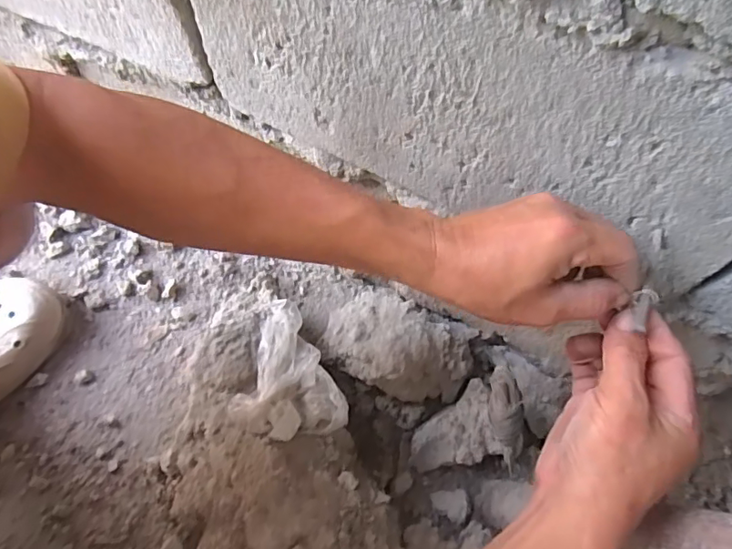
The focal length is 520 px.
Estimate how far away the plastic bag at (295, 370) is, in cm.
51.8
